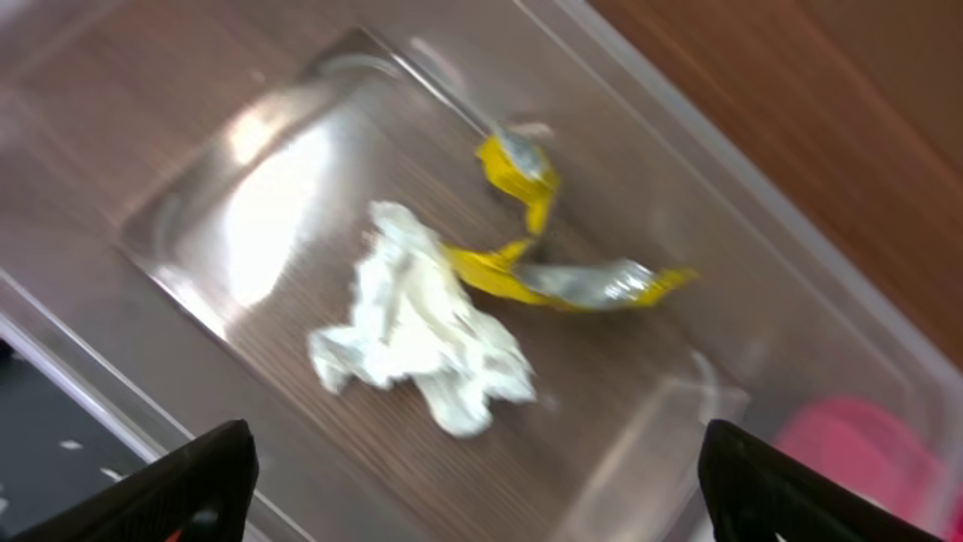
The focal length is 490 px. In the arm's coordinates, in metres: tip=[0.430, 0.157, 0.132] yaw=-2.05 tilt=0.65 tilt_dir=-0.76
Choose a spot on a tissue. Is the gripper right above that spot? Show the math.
Tissue: at (419, 336)
Going straight down, the gripper lands at: (420, 394)
Gap right in the image ~ -0.004 m
Gap up in the image ~ 0.024 m
Image right, in the arm's axes = (cos(yaw), sin(yaw)) = (cos(-2.05), sin(-2.05)) = (-0.461, -0.887)
Image up, in the arm's axes = (-sin(yaw), cos(yaw)) = (0.887, -0.461)
Move = gap right * image right + gap up * image up = -0.004 * (-0.461, -0.887) + 0.024 * (0.887, -0.461) = (0.023, -0.008) m
Goal = tip + move = (0.430, 0.157) + (0.023, -0.008) = (0.453, 0.149) m
Distance to move = sqrt(0.023**2 + (-0.008)**2) = 0.024 m
Lined up (within 0.02 m)? 0.024 >= 0.02, so no
